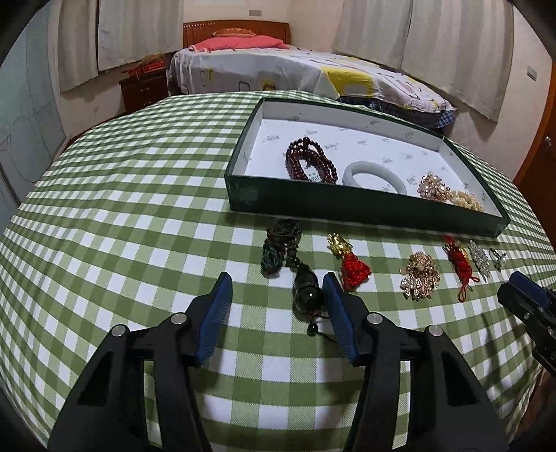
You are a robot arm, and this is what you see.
What depth does the camera see the spot at pixel <131, 81> at, in millimeters?
Answer: 1235
Measure the spot at pixel <310, 262> to the spot at pixel <251, 227>, straight line. In millimeters, please.
Answer: 50
Could you check if the spot at pixel <244, 190> is closer to the camera than 200 mm?
Answer: Yes
Do you think the spot at pixel <393, 303> or the spot at pixel <251, 227> is closer to the camera?
Answer: spot at pixel <393, 303>
What distance is the spot at pixel <262, 73> from the camera at, in millimeters?
Answer: 618
